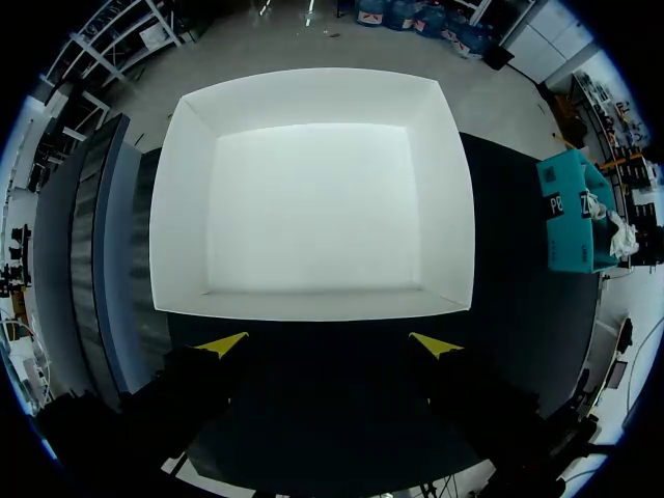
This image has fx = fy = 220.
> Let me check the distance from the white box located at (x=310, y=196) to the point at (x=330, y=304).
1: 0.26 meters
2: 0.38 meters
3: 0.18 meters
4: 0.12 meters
3
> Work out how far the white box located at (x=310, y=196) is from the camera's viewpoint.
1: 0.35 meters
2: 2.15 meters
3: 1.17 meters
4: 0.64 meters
1
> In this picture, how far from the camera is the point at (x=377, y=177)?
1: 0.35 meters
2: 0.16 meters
1
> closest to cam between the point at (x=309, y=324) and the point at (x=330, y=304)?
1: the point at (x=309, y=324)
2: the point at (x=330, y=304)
2
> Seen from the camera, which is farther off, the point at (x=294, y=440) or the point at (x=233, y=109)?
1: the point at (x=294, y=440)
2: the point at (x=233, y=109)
1
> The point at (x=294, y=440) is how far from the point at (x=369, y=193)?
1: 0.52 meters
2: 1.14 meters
1
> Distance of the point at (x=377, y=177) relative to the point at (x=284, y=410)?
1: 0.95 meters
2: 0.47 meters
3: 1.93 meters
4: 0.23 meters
2
